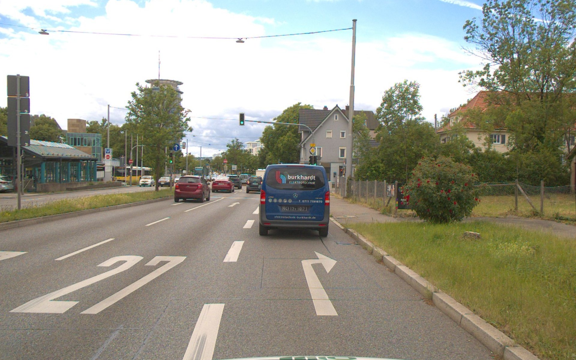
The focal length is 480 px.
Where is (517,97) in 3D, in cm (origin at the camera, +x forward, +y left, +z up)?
(4040, -1875, 633)

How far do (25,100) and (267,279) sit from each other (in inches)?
438

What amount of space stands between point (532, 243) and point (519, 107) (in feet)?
95.4

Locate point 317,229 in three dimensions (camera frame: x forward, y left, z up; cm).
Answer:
(1282, -67, -132)

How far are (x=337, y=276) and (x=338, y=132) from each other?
223ft

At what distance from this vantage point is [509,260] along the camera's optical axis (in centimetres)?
772

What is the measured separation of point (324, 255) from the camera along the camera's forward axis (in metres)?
9.82

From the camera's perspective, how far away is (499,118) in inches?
1544

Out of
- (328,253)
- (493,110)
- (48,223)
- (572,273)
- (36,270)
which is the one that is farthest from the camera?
(493,110)

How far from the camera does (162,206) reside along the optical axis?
23672mm

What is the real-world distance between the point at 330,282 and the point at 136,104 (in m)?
28.1

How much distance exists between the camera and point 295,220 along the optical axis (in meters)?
11.9

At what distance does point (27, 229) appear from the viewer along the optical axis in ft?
41.7

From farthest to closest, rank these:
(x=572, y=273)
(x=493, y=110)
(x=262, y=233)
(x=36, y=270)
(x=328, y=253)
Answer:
(x=493, y=110)
(x=262, y=233)
(x=328, y=253)
(x=36, y=270)
(x=572, y=273)

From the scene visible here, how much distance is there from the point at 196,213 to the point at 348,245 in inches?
392

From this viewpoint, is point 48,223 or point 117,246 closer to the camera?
point 117,246

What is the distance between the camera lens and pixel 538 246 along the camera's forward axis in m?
8.43

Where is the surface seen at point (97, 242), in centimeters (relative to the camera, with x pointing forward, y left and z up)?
(1094, 440, -140)

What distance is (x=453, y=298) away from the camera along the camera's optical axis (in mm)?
5892

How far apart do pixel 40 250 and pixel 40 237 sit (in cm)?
225

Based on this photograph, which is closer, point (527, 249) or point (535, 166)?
point (527, 249)

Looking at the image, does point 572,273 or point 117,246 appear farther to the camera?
point 117,246

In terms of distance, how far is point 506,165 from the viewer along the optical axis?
3272 centimetres
